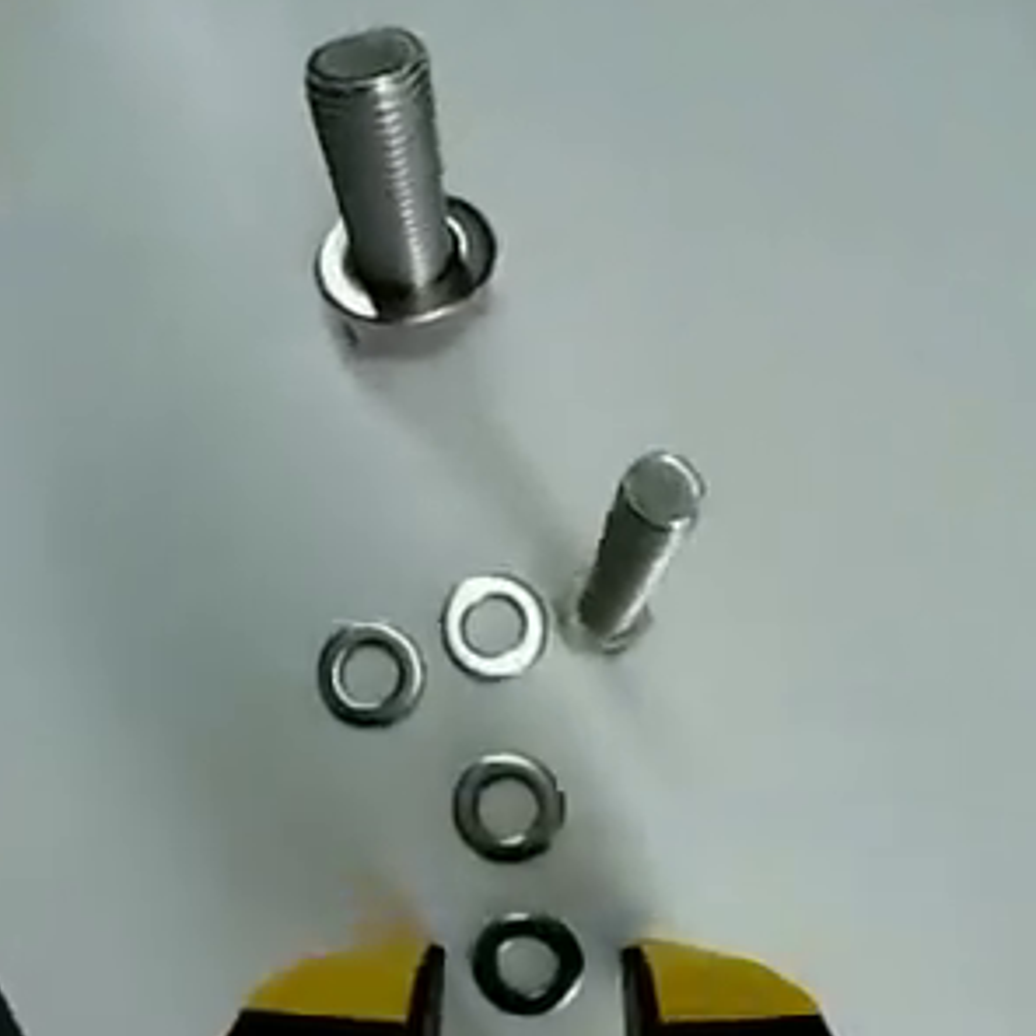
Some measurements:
[request] distance from camera to the thick bolt at 369,96? Answer in a sentence.
[reply] The distance between the lens and the thick bolt at 369,96 is 89 mm.
[request] For a two-finger grasp, how wide is the washer at 495,666? Answer in a sentence.
[reply] The physical width of the washer at 495,666 comes out to 20 mm.
